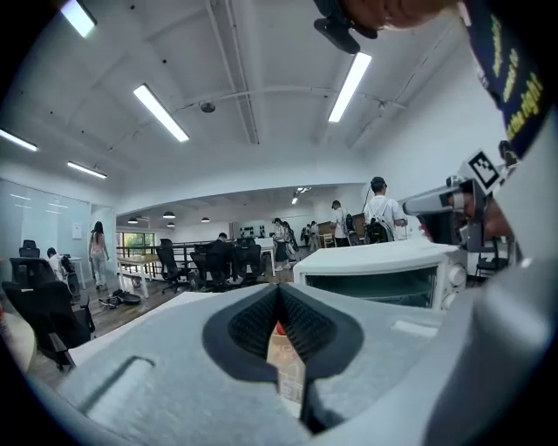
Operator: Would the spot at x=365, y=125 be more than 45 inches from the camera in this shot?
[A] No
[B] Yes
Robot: [B] Yes
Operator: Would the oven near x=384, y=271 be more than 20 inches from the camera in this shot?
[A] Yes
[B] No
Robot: [B] No
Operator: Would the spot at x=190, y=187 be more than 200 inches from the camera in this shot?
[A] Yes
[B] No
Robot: [B] No
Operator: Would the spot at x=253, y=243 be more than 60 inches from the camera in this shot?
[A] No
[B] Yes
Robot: [B] Yes
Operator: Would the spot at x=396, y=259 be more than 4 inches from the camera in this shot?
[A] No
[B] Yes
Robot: [B] Yes
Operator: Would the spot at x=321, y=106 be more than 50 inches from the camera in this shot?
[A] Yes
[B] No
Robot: [A] Yes
